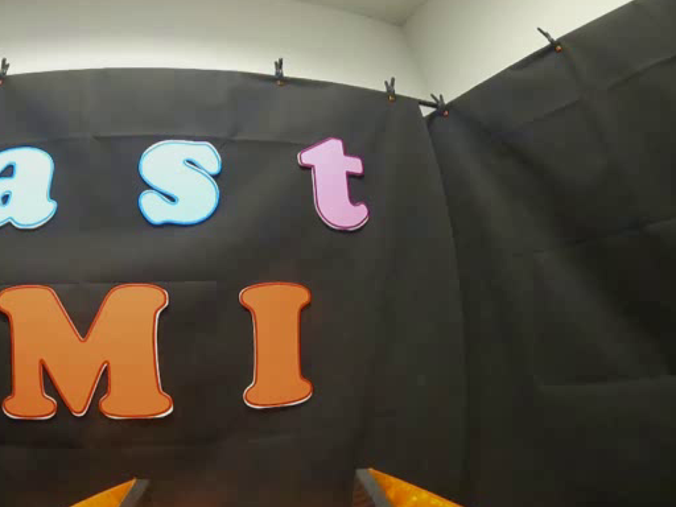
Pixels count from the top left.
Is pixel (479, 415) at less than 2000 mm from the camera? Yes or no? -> Yes
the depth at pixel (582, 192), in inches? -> ~38 in
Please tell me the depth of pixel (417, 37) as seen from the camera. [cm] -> ~219 cm
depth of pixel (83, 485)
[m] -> ~0.68 m
